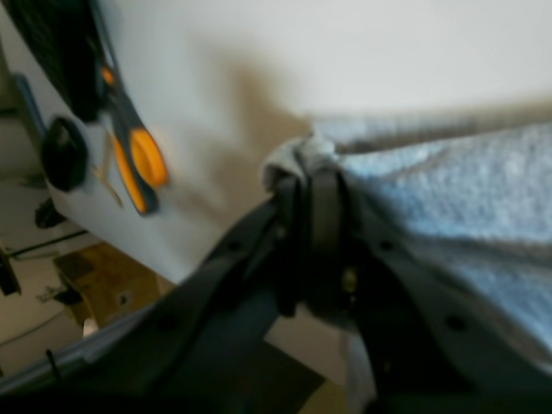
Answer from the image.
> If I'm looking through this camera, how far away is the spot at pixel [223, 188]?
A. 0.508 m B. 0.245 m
B
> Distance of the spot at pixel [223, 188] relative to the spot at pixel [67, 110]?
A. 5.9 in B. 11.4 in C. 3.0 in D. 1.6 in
B
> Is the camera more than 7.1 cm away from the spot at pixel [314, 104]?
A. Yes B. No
A
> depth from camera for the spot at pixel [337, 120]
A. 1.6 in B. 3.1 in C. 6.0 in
C
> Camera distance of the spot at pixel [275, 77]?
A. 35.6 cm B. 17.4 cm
B
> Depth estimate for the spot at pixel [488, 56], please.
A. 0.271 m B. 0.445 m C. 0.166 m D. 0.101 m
D
